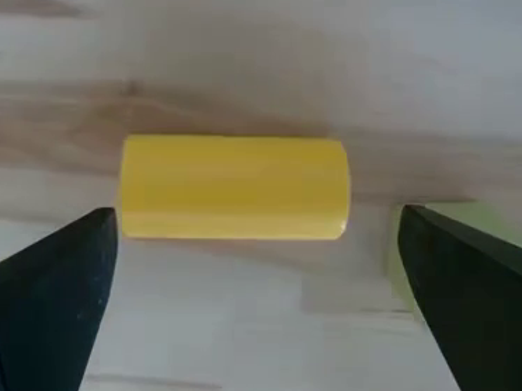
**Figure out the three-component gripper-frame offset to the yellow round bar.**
0.6 cm left, then 0.5 cm up, then 1.2 cm forward

